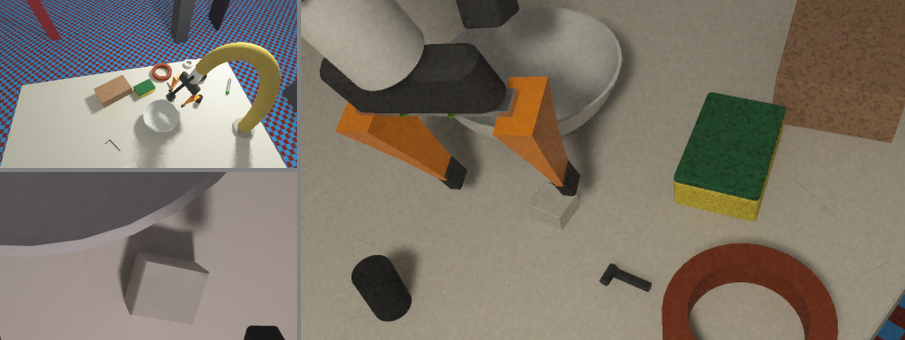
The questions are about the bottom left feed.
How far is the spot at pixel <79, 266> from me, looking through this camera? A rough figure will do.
14 centimetres.
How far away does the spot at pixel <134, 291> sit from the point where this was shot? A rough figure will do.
13 centimetres.
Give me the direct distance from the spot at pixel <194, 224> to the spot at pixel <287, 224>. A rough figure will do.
5 centimetres.
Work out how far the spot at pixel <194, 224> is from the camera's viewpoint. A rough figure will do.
15 centimetres.
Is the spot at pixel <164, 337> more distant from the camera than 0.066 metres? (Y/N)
Y.
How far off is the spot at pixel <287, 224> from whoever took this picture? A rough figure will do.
16 centimetres.
